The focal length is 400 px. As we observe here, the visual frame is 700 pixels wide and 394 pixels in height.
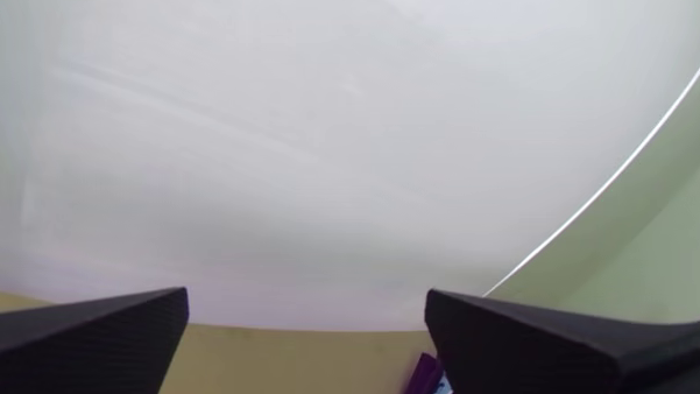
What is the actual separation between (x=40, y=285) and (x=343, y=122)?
0.57m

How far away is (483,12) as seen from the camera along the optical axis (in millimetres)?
498

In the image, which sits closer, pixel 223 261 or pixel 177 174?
pixel 177 174

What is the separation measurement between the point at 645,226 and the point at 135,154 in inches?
80.87

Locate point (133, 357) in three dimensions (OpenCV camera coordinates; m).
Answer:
(-0.044, 0.034, 0.070)

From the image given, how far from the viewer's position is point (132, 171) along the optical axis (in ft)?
1.53

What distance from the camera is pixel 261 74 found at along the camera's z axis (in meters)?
0.45

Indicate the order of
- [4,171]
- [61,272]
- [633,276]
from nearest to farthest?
[4,171]
[61,272]
[633,276]

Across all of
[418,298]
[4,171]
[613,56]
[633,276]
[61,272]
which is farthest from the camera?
[633,276]

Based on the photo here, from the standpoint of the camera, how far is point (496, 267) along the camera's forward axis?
1.09 m

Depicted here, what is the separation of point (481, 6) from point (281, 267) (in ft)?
1.81

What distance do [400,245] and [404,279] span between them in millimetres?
147

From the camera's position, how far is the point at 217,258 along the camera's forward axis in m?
0.64

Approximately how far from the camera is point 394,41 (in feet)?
1.60

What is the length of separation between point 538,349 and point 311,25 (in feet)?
1.43

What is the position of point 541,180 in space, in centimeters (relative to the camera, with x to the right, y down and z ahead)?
(44.9, -3.9, 86.8)

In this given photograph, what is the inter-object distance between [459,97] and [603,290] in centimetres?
165.6

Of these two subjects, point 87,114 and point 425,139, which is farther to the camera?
point 425,139

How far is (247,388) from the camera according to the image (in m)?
0.52

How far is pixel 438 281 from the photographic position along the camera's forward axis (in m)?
1.00

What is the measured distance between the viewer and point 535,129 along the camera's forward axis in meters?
0.72

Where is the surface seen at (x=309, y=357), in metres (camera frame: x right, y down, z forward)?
(-0.064, 0.269, 0.636)

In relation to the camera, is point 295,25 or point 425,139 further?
point 425,139
